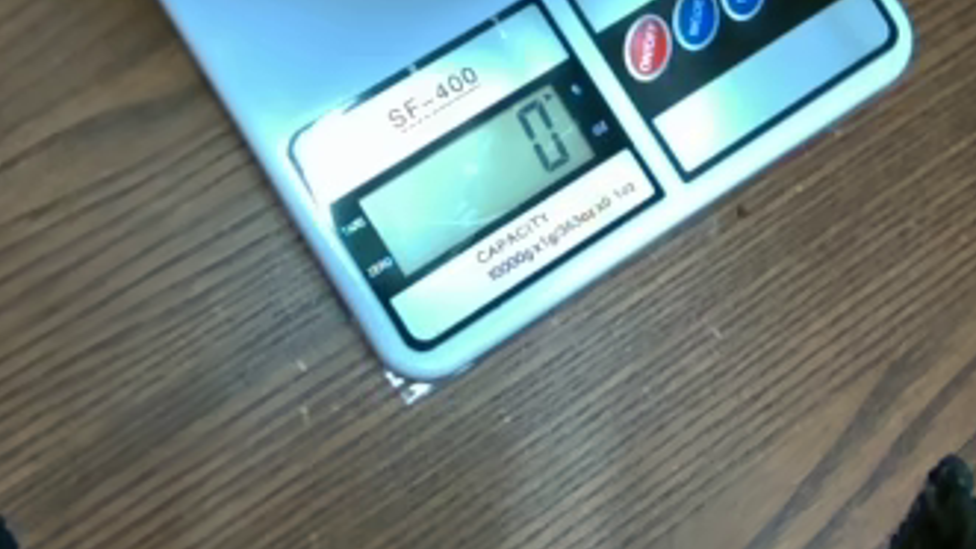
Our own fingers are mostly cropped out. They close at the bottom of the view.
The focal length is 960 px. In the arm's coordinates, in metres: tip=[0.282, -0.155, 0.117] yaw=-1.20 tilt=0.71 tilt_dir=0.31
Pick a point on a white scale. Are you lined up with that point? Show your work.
White scale: pixel (508, 75)
Where the gripper would land if lowered straight down: (420, 482)
Offset right in the picture ≈ 0.018 m
Offset up in the picture ≈ 0.090 m
Picture right, in the arm's axes = (cos(yaw), sin(yaw)) = (cos(-1.20), sin(-1.20)) = (0.362, -0.932)
Picture up, in the arm's axes = (-sin(yaw), cos(yaw)) = (0.932, 0.362)
Move = offset right × picture right + offset up × picture up = 0.018 × (0.362, -0.932) + 0.090 × (0.932, 0.362) = (0.090, 0.016) m
Target = tip + move = (0.282, -0.155) + (0.090, 0.016) = (0.372, -0.139) m
Distance to move = √(0.090² + 0.016²) = 0.091 m
Lined up (within 0.02 m)? 0.091 ≥ 0.02, so no
